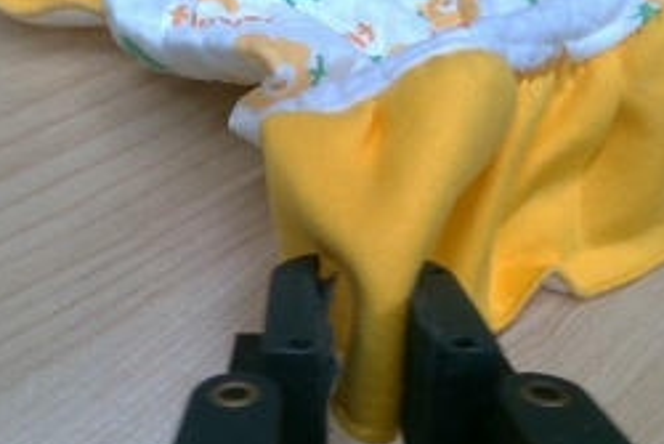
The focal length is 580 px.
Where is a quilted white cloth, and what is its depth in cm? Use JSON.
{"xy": [197, 3], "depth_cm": 17.0}
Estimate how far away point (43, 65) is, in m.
0.180
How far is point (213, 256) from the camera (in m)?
0.158
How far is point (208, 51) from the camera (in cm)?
14.5
